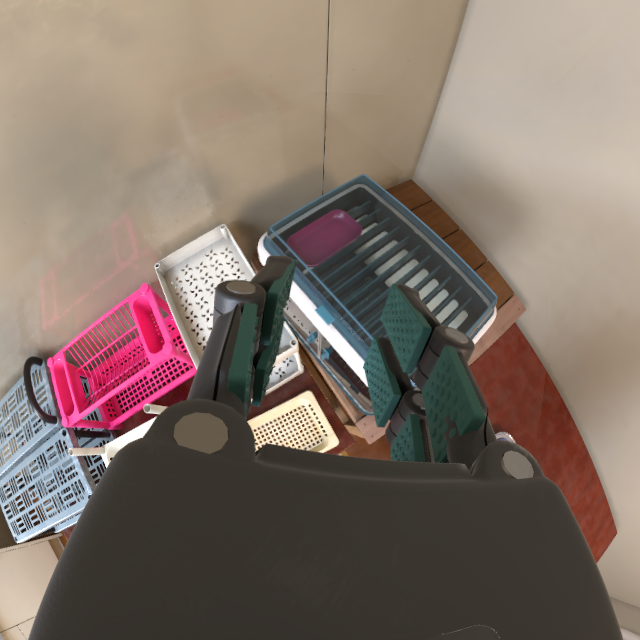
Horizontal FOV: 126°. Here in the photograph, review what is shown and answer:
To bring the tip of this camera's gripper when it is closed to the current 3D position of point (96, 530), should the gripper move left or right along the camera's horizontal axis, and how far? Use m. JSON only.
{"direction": "left", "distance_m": 0.029}

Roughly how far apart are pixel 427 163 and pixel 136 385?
1.24 meters

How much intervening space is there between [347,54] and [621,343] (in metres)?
1.01

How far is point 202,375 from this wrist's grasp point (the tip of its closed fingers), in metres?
0.08

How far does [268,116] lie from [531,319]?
100.0cm

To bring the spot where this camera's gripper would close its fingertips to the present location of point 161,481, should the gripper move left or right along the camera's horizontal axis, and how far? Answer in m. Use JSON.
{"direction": "left", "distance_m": 0.024}

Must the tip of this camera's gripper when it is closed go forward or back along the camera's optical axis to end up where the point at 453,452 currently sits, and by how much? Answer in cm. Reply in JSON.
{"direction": "back", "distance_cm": 7.1}

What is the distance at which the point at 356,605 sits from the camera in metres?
0.02

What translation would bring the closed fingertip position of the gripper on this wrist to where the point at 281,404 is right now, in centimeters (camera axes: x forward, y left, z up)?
(61.4, 10.8, -21.8)

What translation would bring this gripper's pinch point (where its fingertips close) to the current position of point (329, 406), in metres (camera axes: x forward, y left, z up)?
(0.650, -0.020, -0.233)

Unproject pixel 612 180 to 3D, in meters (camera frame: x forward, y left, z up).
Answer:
(0.356, -0.659, 0.314)

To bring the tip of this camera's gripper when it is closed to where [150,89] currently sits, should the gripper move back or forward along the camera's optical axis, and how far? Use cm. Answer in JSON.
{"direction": "forward", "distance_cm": 17.1}

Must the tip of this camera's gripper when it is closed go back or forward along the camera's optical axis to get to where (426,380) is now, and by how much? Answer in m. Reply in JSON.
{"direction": "back", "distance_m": 0.035}

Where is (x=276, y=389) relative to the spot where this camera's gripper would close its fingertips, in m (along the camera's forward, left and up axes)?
(0.664, 0.128, -0.189)

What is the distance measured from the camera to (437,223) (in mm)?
887

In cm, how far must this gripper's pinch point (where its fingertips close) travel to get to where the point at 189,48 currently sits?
49.7

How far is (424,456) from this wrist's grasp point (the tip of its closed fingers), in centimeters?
6.6

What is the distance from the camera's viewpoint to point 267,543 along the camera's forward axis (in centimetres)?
2.4

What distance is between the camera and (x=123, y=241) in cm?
52.3

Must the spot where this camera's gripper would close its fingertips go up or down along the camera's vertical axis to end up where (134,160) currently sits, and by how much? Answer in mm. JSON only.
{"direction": "up", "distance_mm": 294}
